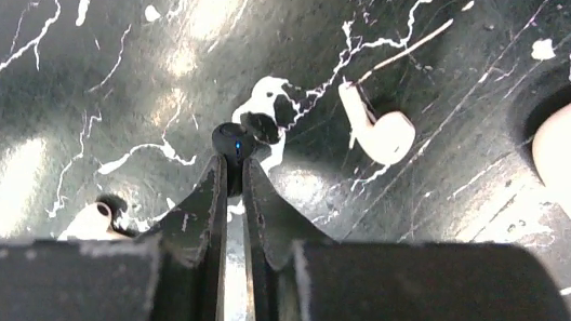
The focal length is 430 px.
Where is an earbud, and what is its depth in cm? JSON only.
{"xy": [385, 137], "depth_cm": 14.3}
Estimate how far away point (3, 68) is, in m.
0.199
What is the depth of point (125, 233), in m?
0.204
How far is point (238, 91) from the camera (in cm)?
16.6
